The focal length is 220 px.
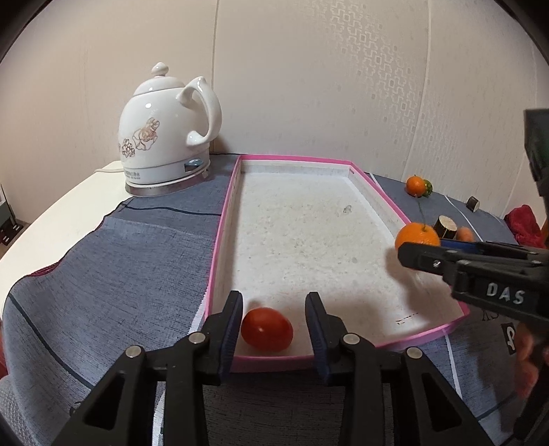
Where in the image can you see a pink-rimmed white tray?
[225, 219]

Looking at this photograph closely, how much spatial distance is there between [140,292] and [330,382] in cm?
15.0

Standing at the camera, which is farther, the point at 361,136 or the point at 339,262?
the point at 361,136

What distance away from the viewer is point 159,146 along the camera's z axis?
0.782ft

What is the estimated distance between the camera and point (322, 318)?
0.287 feet

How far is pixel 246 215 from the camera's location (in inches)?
9.27

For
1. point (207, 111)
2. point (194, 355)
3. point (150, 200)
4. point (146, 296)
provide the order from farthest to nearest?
point (150, 200)
point (207, 111)
point (146, 296)
point (194, 355)

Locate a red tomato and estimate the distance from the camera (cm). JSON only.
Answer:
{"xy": [266, 329], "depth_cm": 10.6}

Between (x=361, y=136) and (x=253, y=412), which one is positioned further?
(x=361, y=136)

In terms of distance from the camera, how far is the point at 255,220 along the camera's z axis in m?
0.230

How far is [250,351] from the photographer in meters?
0.114

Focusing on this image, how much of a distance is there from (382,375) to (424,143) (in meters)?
0.432

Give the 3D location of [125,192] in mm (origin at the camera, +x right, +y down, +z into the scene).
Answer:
(-234, -53, 280)

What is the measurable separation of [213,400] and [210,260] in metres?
0.113

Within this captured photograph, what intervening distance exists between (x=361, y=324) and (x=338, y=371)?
0.087m

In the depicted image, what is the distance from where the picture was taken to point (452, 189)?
362 mm

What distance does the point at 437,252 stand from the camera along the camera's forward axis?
10.6 cm

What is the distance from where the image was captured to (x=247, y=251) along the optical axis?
188 mm

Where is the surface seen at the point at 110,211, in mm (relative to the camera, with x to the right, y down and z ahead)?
(-226, -21, 235)

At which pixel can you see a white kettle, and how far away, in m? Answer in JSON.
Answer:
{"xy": [162, 142], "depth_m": 0.238}
